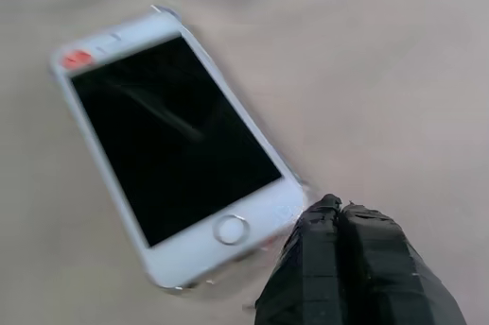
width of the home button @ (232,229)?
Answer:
Approx. 1.2 cm.
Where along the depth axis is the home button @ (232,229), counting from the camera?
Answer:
Approx. 13.5 cm.
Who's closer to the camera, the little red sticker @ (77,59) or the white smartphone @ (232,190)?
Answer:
The white smartphone.
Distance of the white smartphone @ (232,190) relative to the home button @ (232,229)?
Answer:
Approx. 1.5 cm.
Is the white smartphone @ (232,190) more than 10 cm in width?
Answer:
No.
